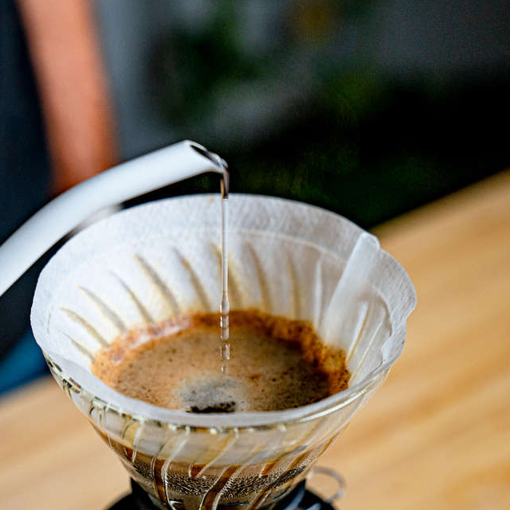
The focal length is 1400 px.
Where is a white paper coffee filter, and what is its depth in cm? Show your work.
Position in the image: (189, 280)
Edge pixels: (37, 289), (411, 284)
Size in the image = sqrt((411 - 37)^2 + (289 - 284)^2) = 374 px
Physical size ≈ 11.5 cm
Depth = focal length * physical size / size in the image = 1400 * 11.5 / 374 = 43.0 cm
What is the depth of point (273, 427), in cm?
36.8
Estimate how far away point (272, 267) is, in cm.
43.7
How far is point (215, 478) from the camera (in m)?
0.39
